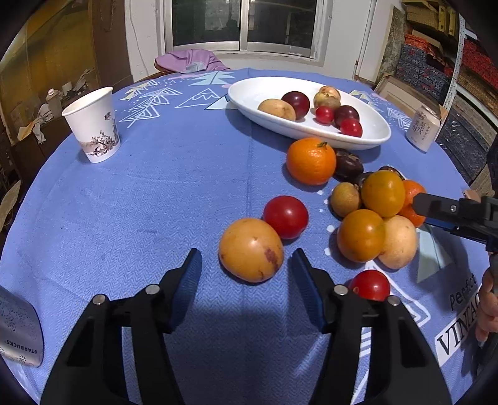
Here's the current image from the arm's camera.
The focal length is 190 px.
- After turning this image a quarter turn clockwise, is the paper cup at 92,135 above or below the big yellow-orange fruit at 251,249?
- Above.
- A guess about which side of the paper cup the big yellow-orange fruit at 251,249 is on turned out correct. Which side was guessed, left or right?
- Right.
- A laser rangefinder at the camera fires one pulse that strikes both the big yellow-orange fruit at 251,249 and the paper cup. Does the reflection off the big yellow-orange fruit at 251,249 come back earlier?
- Yes.
- If rows were numbered upward starting from the bottom edge, which of the paper cup or the small red tomato at 286,214 would be in a lower-numbered row?
- The small red tomato.
- Would `dist(the paper cup) < dist(the big yellow-orange fruit at 251,249)` evaluate to true, with dist measured from the camera?
- No.
